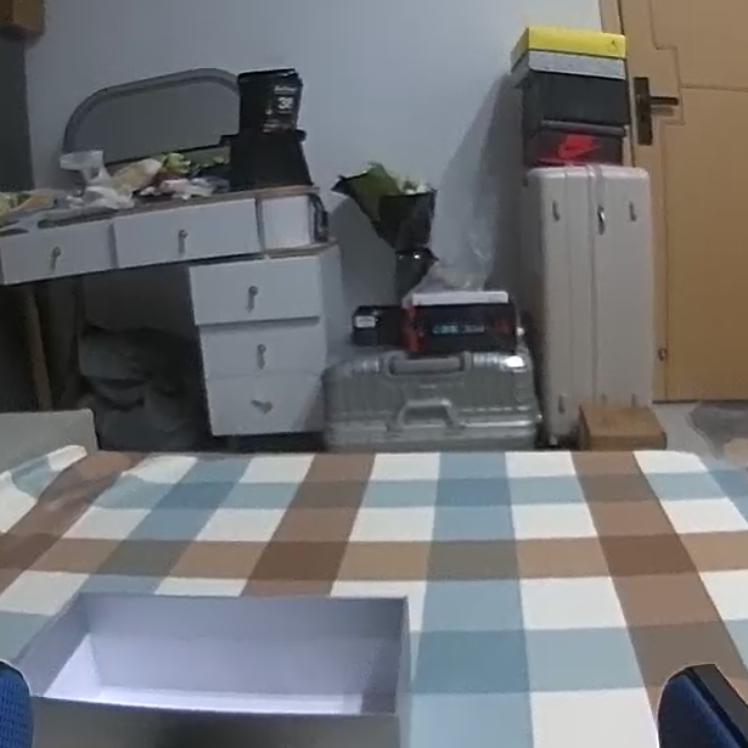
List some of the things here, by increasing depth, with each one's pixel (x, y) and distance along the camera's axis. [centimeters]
yellow shoe box: [535, 38], 161.1 cm
silver suitcase: [391, 400], 165.4 cm

